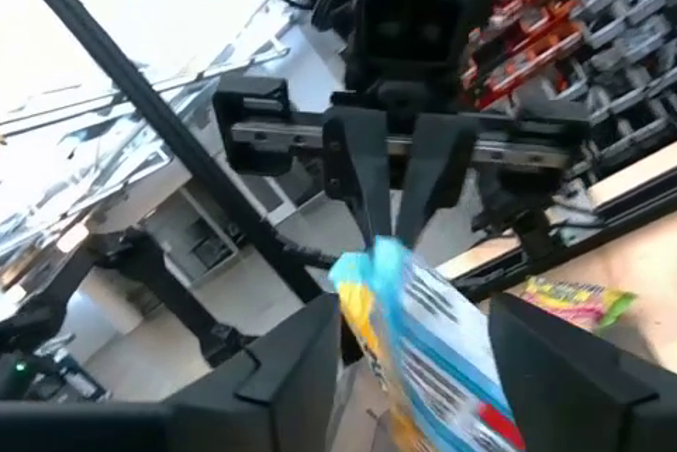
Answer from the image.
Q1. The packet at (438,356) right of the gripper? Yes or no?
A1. Yes

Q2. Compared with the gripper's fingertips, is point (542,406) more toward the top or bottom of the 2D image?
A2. Point (542,406) is nearer the bottom of the 2D image than the gripper's fingertips.

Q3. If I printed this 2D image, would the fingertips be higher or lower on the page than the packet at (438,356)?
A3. In the 2D image, the fingertips appear higher than the packet at (438,356).

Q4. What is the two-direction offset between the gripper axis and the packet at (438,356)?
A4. Go 1.1 cm to the right and 3.2 cm down.

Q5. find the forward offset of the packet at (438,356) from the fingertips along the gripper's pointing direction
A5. 2.6 cm in the pointing direction.

